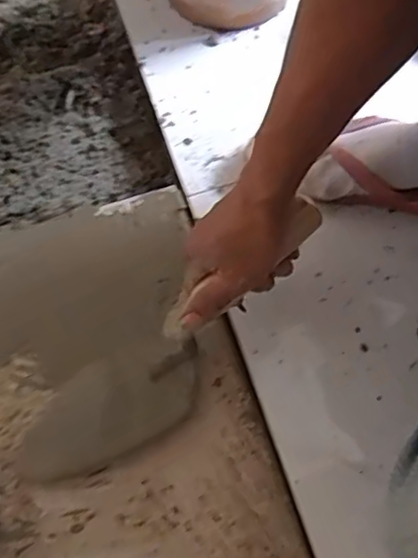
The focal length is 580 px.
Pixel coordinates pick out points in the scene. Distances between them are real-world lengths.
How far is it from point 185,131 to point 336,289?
0.782 feet

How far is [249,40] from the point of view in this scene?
2.217 feet

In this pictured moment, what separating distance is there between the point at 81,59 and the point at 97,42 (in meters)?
0.034

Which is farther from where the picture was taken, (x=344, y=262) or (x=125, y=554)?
(x=344, y=262)

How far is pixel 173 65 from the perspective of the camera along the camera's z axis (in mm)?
663

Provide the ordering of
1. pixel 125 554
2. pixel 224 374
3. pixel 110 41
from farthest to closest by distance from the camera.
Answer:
1. pixel 110 41
2. pixel 224 374
3. pixel 125 554

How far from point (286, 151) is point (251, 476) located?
9.93 inches

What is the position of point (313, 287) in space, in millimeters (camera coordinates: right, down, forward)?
(98, 8, 524)

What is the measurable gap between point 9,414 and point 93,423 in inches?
2.87

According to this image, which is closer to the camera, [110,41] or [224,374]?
[224,374]

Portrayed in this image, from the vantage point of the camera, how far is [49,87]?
2.245 feet

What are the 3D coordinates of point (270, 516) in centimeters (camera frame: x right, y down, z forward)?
(4.9, 18.2, 44.3)

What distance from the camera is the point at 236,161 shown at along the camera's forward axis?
1.950 feet

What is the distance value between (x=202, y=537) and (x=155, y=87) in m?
0.458

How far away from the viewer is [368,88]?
1.234 ft

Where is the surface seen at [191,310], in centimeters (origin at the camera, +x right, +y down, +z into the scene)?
(-1.1, 2.3, 44.2)

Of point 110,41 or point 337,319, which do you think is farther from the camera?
point 110,41

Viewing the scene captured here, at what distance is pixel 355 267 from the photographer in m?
0.529

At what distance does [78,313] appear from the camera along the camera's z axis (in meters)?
0.532

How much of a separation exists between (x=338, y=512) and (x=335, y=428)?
0.064m

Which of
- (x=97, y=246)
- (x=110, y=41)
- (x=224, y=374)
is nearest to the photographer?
(x=224, y=374)

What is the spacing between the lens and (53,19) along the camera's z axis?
0.775 meters

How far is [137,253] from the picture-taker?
555 millimetres
